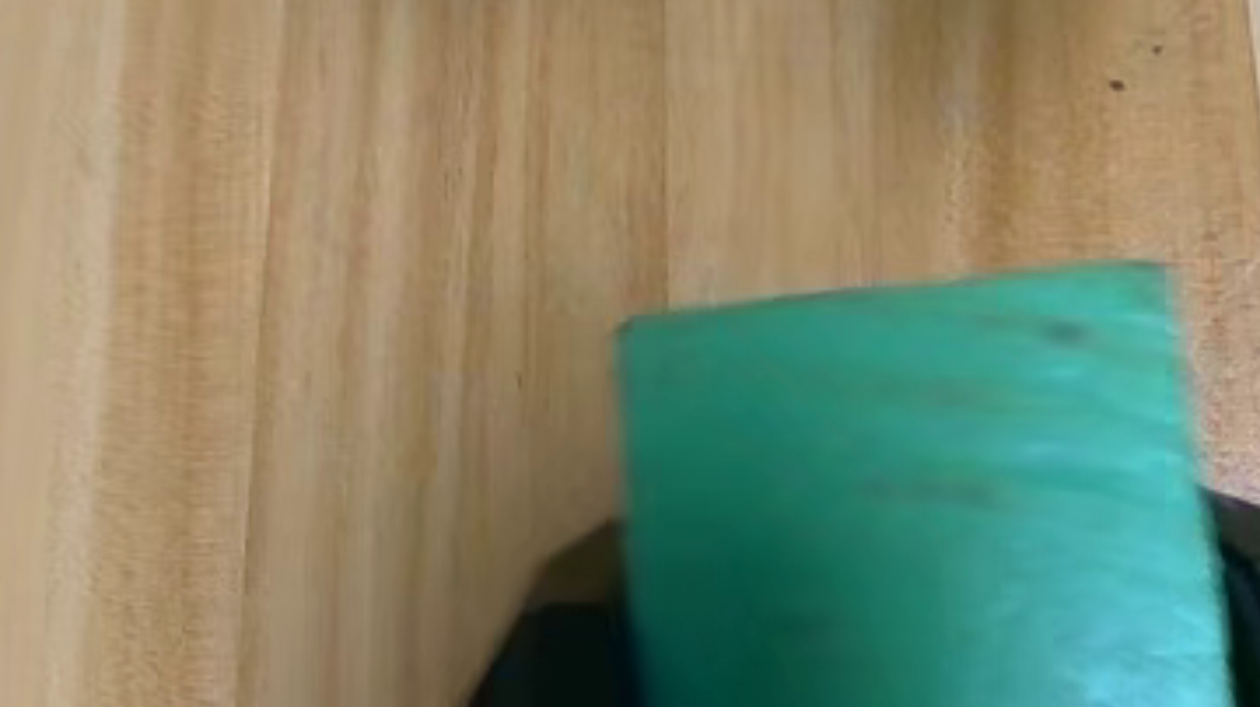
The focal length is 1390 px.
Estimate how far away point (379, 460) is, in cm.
18.6
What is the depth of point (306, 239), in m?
0.195
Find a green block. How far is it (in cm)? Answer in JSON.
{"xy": [922, 579], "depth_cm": 9.9}
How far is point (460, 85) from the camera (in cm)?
19.7
